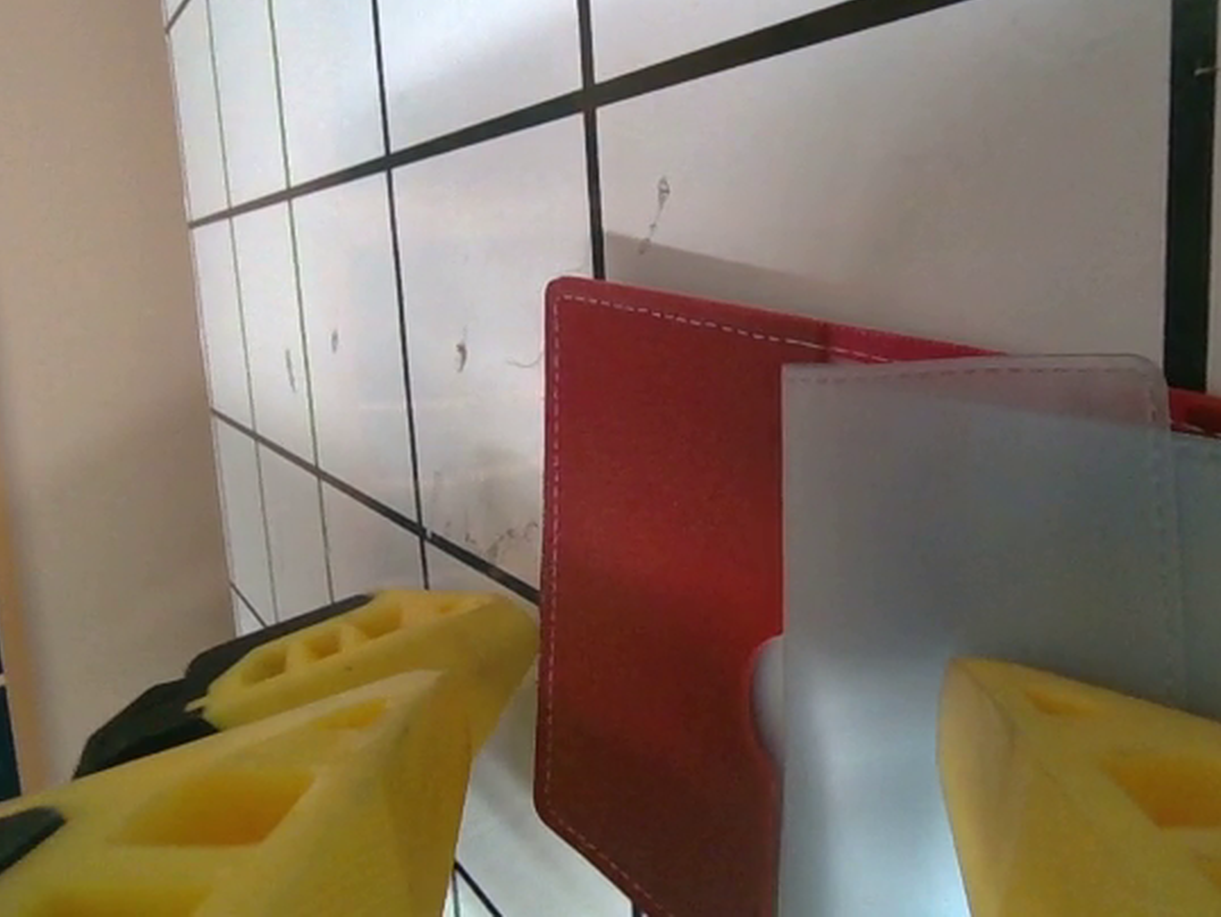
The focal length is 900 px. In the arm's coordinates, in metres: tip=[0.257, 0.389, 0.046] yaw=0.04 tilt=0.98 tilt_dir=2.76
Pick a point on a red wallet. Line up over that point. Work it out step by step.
Red wallet: pixel (659, 781)
Spot straight below the gripper: (836, 662)
Error right in the picture ≈ -0.039 m
Error up in the picture ≈ -0.034 m
Picture right, in the arm's axes = (cos(yaw), sin(yaw)) = (cos(0.04), sin(0.04)) = (0.999, 0.040)
Picture up, in the arm's axes = (-sin(yaw), cos(yaw)) = (-0.040, 0.999)
Move = error right · picture right + error up · picture up = -0.039 · (0.999, 0.040) + (-0.034) · (-0.040, 0.999) = (-0.038, -0.036) m
Goal = tip + move = (0.257, 0.389) + (-0.038, -0.036) = (0.219, 0.353) m
Length of the move = √((-0.038)² + (-0.036)²) = 0.052 m
Lined up already (within 0.02 m)? 0.052 ≥ 0.02, so no
